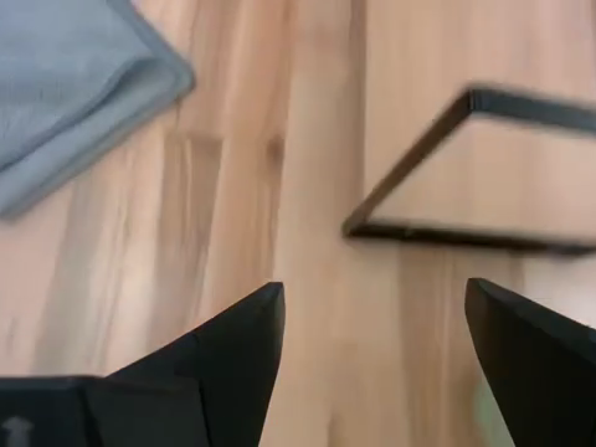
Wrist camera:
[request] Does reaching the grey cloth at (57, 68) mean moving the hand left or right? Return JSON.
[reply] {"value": "left"}
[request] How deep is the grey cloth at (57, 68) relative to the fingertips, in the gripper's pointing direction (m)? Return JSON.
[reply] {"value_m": 0.170}
